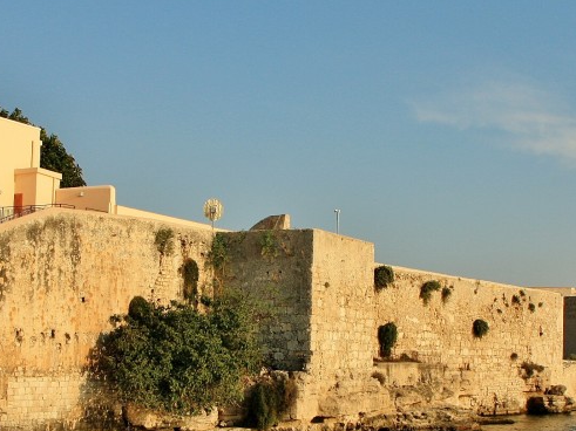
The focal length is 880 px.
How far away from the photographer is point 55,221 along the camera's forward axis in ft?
64.3

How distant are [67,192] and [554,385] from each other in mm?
18906

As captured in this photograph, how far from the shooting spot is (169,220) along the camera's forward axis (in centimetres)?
2442

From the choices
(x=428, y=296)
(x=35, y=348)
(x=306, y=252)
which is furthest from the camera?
(x=428, y=296)

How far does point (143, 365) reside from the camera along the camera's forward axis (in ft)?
64.4

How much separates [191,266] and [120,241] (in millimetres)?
2210

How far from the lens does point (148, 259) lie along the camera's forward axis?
21211 millimetres

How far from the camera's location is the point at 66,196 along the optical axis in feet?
84.6

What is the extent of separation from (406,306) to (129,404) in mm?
10112

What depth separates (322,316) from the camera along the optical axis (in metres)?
22.3

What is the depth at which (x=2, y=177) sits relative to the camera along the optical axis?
24.6m

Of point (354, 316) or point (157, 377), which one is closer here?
point (157, 377)

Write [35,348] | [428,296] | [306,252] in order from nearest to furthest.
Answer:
1. [35,348]
2. [306,252]
3. [428,296]

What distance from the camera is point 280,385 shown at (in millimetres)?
21110

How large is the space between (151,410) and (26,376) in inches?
120

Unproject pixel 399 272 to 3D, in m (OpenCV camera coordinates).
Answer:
(3.38, 1.74, 26.72)

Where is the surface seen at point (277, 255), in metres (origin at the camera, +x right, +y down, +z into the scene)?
(-0.27, 1.04, 22.50)

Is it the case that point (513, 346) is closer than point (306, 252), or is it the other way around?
point (306, 252)

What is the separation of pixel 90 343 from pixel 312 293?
566 centimetres

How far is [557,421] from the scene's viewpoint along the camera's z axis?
2923 centimetres

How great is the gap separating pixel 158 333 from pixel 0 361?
12.2 ft

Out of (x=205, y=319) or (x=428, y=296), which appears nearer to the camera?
(x=205, y=319)

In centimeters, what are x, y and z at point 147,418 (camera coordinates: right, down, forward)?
(-322, 466, 1989)
